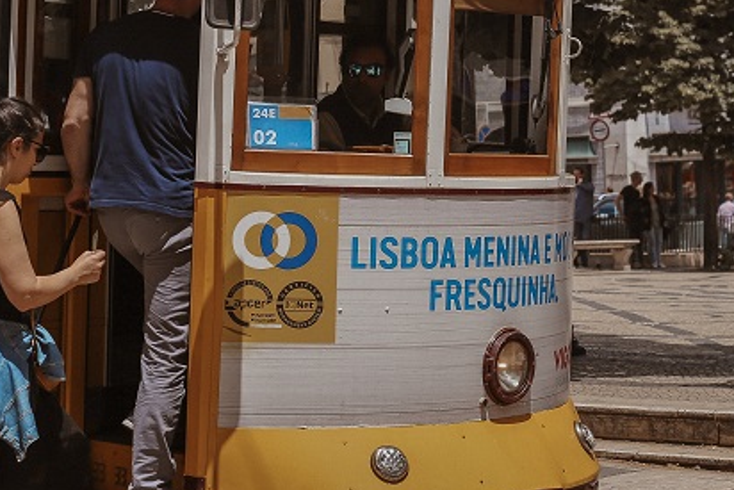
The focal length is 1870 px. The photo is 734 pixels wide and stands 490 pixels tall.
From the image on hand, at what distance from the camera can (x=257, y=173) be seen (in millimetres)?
6489

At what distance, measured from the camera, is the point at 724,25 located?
115 feet

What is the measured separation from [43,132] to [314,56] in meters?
0.98

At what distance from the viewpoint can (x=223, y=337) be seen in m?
6.47

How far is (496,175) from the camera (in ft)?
22.6

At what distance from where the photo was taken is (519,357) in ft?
22.6

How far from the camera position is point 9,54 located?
719 cm

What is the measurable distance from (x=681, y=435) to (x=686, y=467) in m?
0.37

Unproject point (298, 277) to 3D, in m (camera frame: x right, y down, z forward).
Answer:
(-0.24, 0.11, 6.49)

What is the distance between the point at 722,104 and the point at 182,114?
94.4ft

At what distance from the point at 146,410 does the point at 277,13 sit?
4.81ft

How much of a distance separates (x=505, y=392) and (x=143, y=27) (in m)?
1.85

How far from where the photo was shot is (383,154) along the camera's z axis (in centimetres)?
663

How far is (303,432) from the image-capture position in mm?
6490

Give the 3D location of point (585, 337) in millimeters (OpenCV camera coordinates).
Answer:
(1973, 838, 16891)

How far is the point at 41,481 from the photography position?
6618 mm

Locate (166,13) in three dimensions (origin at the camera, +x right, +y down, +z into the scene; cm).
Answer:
(-73, -84, 684)

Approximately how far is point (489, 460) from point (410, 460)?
0.33 metres
